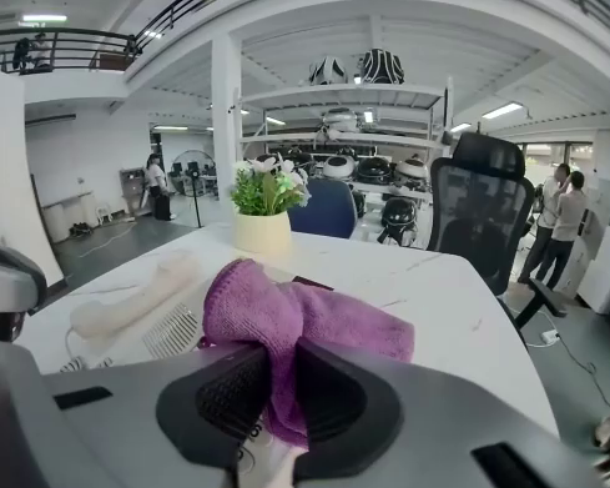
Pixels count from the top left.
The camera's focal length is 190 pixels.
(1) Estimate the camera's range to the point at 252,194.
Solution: 0.35 m.
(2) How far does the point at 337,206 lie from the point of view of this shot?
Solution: 1.04 m.
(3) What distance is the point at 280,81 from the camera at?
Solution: 3.00 m.
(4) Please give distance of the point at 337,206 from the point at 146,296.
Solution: 0.96 m.
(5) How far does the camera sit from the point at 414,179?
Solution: 1.45 m.
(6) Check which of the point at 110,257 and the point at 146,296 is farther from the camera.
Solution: The point at 110,257.
